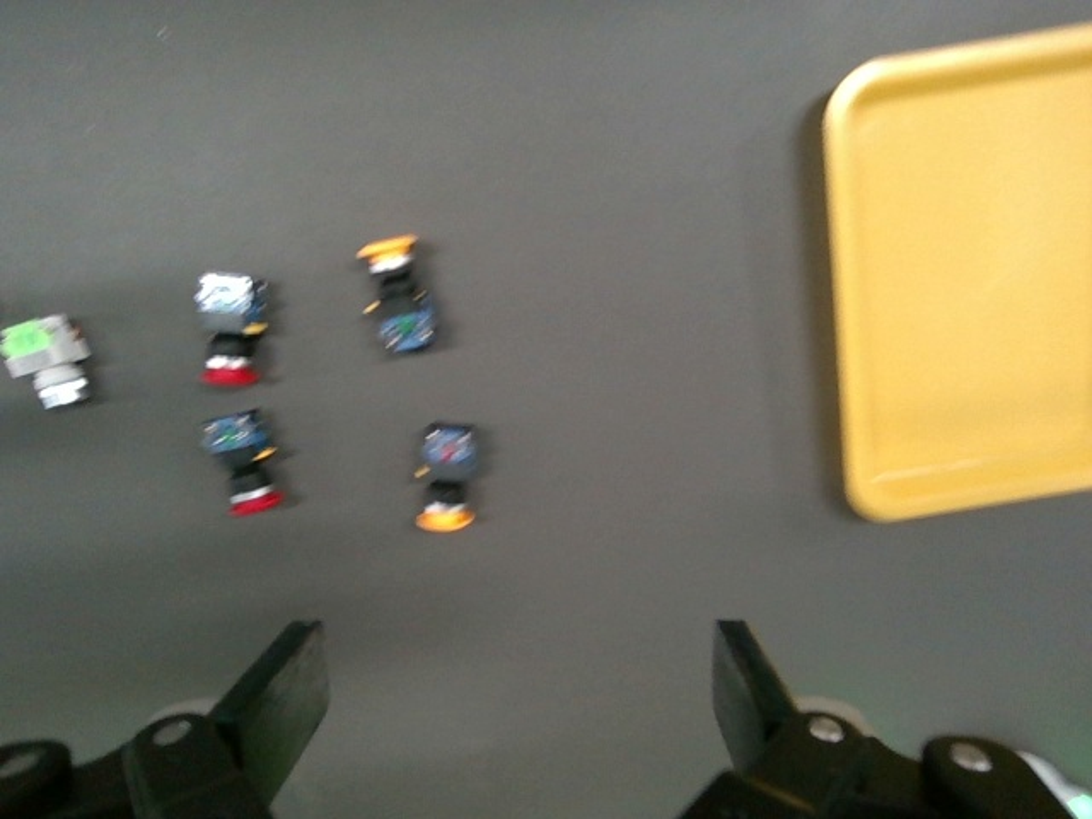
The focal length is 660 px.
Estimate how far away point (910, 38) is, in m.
0.463
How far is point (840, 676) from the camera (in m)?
0.572
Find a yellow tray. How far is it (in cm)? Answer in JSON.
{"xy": [961, 145], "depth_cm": 47.7}
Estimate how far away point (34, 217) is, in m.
0.477
